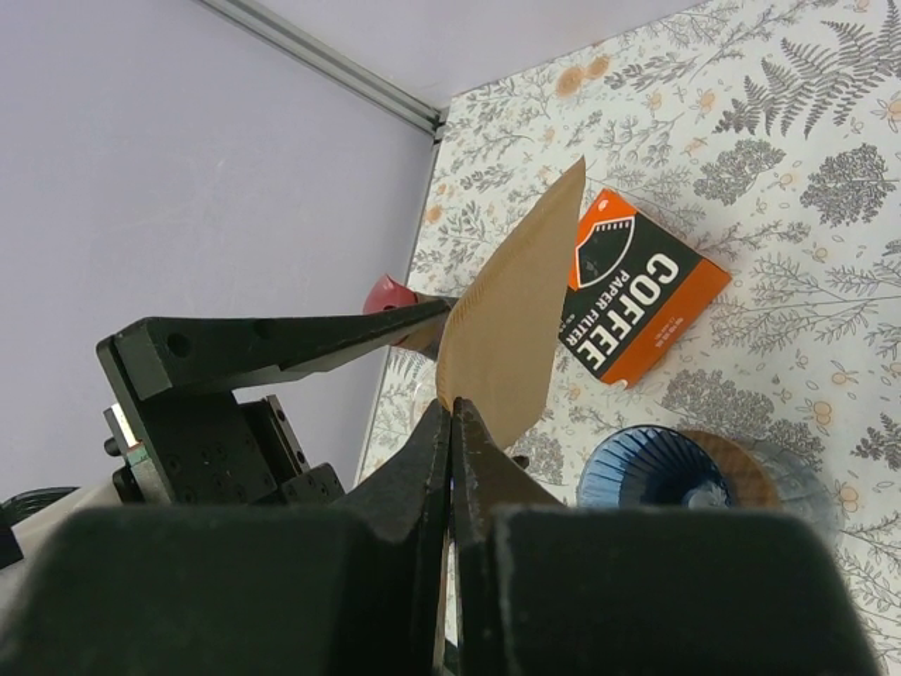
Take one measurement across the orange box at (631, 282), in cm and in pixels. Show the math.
Physical size ~ 12.8 cm
Endpoints: (577, 358), (667, 232)
Apparent size = sqrt((667 - 577)**2 + (358 - 232)**2) = 155 px
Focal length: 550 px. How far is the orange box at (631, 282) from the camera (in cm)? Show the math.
Depth = focal length * physical size / apparent size = 550 * 12.8 / 155 = 45.4 cm
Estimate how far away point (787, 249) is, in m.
0.432
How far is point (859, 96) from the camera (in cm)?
41.7
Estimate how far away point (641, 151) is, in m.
0.557
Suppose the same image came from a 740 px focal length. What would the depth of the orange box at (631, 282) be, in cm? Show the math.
Depth = focal length * physical size / apparent size = 740 * 12.8 / 155 = 61.1 cm
